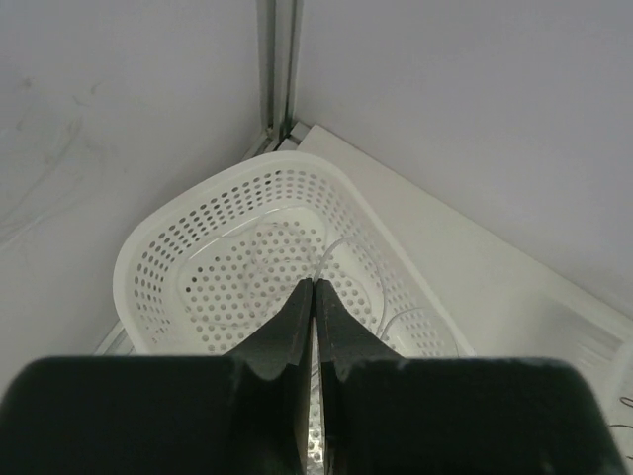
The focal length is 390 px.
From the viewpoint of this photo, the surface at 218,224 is 0.42 m away.
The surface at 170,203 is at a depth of 0.35 m.
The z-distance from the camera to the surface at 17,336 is 0.29 m.
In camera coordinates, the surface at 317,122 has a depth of 0.48 m.
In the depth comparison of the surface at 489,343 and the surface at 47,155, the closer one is the surface at 47,155.
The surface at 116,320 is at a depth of 0.43 m.
